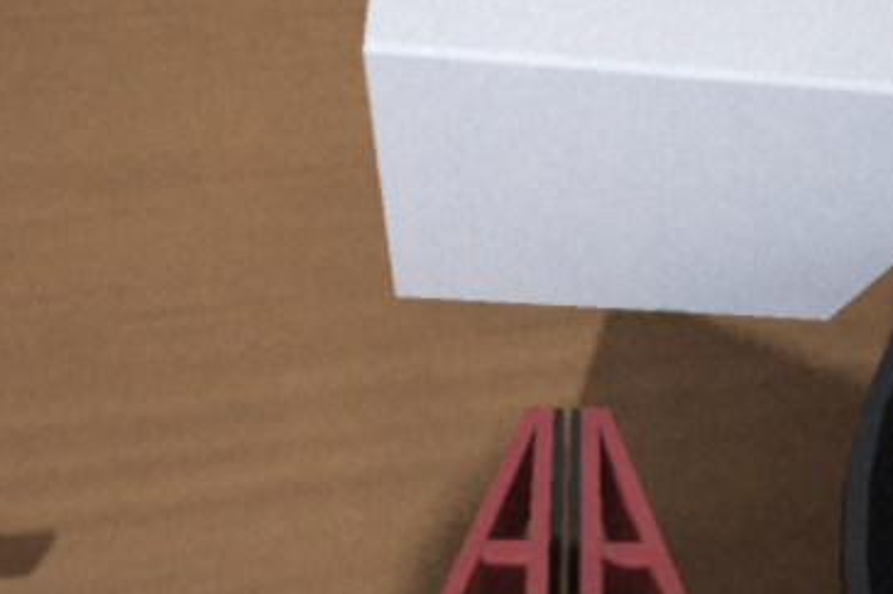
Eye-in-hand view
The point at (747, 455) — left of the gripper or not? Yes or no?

No

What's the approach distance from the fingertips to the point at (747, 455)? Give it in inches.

Approx. 0.7 inches

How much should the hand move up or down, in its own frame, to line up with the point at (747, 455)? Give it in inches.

0.7 inches down

